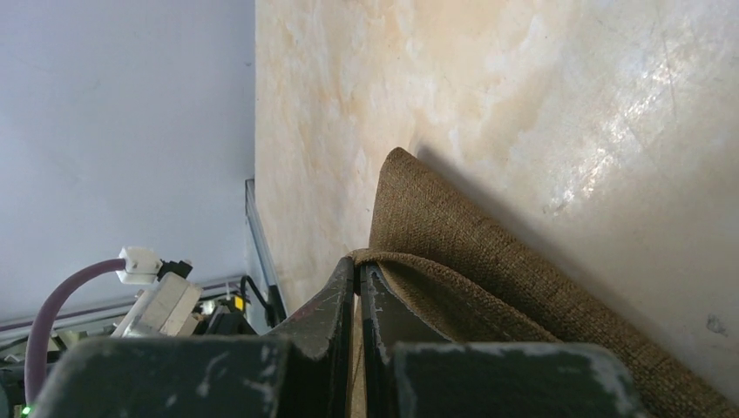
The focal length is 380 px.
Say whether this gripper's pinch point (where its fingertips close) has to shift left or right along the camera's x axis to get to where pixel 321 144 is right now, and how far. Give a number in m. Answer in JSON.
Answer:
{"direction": "left", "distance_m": 0.032}

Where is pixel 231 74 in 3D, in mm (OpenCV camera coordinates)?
(-189, -187, 511)

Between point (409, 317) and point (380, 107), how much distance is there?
5.12 inches

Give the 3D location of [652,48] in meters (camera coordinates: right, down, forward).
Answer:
(0.060, -0.035, 0.079)

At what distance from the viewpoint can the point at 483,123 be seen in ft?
0.417

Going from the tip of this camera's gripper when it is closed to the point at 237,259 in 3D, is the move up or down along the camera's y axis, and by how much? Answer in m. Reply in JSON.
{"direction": "down", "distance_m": 0.082}

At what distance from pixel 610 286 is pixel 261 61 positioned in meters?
0.420

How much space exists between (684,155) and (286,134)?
0.331 meters

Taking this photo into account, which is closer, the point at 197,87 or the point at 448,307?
the point at 448,307

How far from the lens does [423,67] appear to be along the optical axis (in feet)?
0.504

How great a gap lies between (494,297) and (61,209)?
67.0 centimetres

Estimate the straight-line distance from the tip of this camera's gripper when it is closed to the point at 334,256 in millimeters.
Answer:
143

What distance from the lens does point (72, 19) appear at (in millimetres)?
406

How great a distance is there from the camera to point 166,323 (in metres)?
0.198

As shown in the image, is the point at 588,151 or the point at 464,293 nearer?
the point at 588,151

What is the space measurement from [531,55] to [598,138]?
0.032 m

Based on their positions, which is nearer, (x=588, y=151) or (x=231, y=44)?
(x=588, y=151)

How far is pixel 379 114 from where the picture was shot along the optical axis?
0.629 ft

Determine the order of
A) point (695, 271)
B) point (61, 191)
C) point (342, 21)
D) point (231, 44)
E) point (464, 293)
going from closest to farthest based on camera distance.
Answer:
1. point (695, 271)
2. point (464, 293)
3. point (342, 21)
4. point (231, 44)
5. point (61, 191)

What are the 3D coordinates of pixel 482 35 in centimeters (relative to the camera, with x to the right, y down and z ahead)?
(3.7, -5.7, 12.2)

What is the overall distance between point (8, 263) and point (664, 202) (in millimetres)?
811

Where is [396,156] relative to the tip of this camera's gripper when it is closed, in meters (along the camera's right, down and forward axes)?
(0.015, -0.044, 0.012)

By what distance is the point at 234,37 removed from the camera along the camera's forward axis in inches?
18.87

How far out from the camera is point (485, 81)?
12.3 cm

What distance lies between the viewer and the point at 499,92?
0.390 ft

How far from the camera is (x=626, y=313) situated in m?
0.092

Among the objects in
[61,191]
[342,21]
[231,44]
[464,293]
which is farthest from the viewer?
[61,191]
